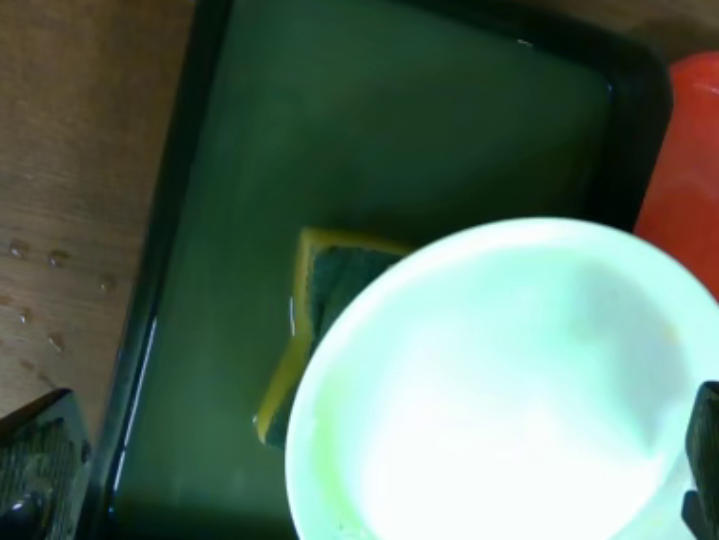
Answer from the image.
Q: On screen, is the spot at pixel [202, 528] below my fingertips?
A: Yes.
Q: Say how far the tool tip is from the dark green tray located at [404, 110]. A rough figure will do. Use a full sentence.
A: Measured at the fingertips, my distance to the dark green tray located at [404, 110] is 19 centimetres.
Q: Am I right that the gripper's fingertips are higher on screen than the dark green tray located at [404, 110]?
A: No.
